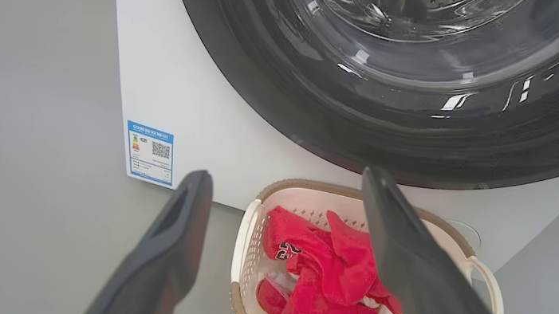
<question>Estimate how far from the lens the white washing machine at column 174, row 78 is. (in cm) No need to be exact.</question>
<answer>Roughly 47 cm.</answer>
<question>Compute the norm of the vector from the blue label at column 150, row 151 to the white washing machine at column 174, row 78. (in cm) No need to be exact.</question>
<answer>I get 15 cm.</answer>
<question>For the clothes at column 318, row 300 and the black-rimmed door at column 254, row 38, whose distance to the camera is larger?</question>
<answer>The clothes is more distant.</answer>
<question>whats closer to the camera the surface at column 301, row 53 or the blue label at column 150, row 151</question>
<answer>The surface at column 301, row 53 is closer to the camera.</answer>
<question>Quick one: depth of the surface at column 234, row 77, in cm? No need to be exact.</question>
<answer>About 41 cm from the camera.</answer>
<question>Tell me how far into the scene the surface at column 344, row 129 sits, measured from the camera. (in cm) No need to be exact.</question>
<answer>42 cm.</answer>
